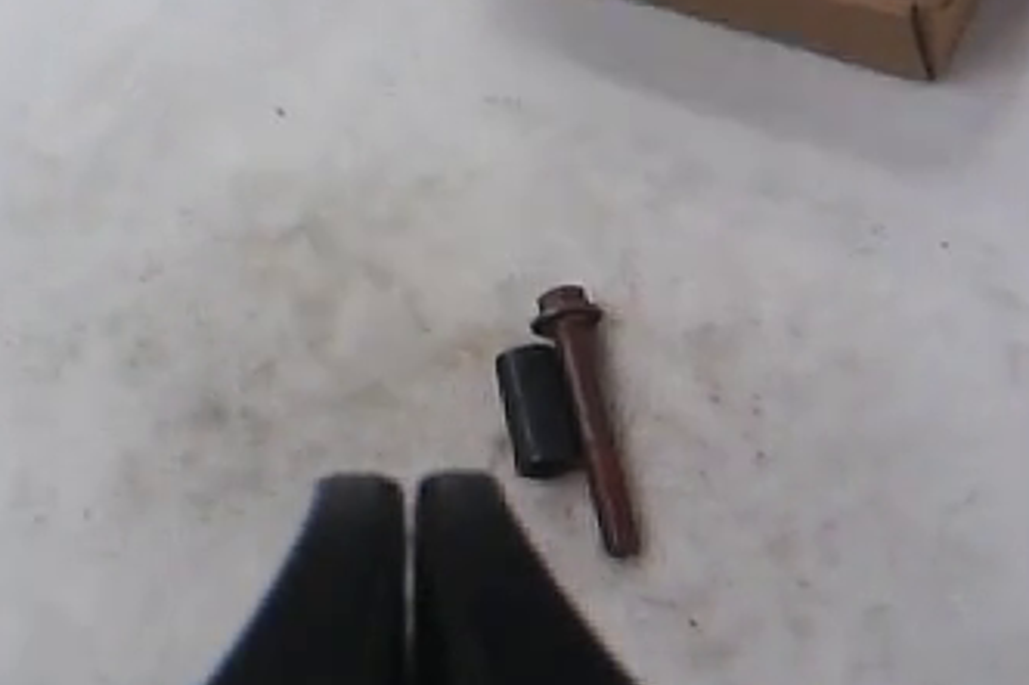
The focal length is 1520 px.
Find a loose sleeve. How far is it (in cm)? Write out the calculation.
Position in the image: (531, 410)
Opposite edges: (524, 344), (554, 477)
Size in pixels = √((554 - 524)² + (477 - 344)²) = 136 px
Real size ≈ 3.7 cm
Distance from the camera = focal length · real size / size in pixels = 1520 · 3.7 / 136 = 41.4 cm
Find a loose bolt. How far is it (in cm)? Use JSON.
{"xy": [593, 432], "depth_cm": 40.8}
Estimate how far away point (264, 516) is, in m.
0.446
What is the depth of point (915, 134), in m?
0.426
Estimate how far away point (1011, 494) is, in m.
0.372
